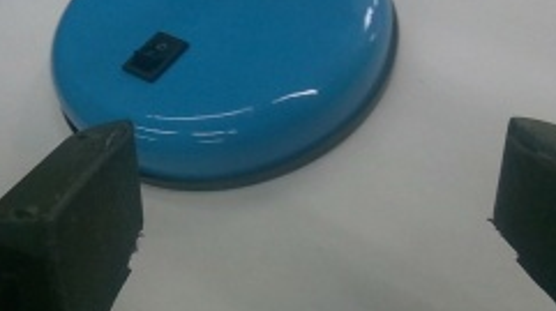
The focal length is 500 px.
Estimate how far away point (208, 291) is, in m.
0.16
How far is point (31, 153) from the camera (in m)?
0.20
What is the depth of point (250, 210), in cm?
17.0
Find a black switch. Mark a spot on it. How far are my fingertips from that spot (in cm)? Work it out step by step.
Where the fingertips would meet: at (322, 183), depth: about 11.2 cm
Black switch: at (155, 54), depth: about 18.4 cm
Ahead = object depth - fingertip depth = 18.4 - 11.2 = 7.2 cm
Right of the fingertips: about -5.5 cm
Down from the fingertips: about -4.3 cm
Total distance = sqrt(ahead^2 + right^2 + down^2) = sqrt(7.2^2 + (-5.5)^2 + (-4.3)^2) = 10.0 cm
